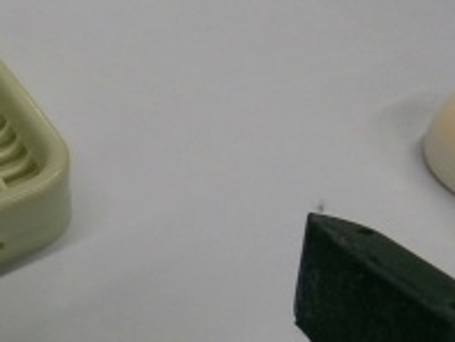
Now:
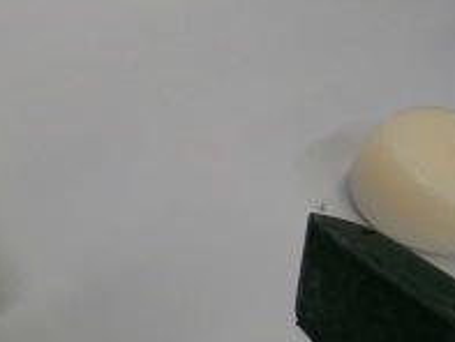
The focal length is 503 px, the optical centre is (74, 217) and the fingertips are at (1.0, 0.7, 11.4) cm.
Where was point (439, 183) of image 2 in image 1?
out of view
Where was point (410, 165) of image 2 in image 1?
out of view
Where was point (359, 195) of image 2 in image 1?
[436, 158]
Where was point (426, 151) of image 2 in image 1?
out of view
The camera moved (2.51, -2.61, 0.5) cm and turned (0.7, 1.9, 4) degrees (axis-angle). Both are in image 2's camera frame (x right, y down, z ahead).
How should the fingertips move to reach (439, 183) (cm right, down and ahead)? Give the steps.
In image 1: out of view, so can't triangulate
Depth ≈ 20.1 cm
Right of the camera ≈ 14.8 cm
Down from the camera ≈ -1.4 cm
From the fingertips = (right, down, depth) - fingertips = (14.8, -1.4, 20.1) - (1.0, 0.7, 11.4) = (13.8, -2.1, 8.7) cm
Between the fingers? no
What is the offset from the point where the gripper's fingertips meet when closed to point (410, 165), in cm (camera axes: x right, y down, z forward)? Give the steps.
In image 1: out of view, so can't triangulate
Depth ≈ 20.6 cm
Right of the camera = (x - centre x) × depth / focal length = (410 - 74) × 20.6 / 503 = 13.8 cm
Down from the camera = (y - centre y) × depth / focal length = (165 - 217) × 20.6 / 503 = -2.1 cm
From the fingertips = (right, down, depth) - fingertips = (13.8, -2.1, 20.6) - (1.0, 0.7, 11.4) = (12.8, -2.8, 9.2) cm
Between the fingers? no
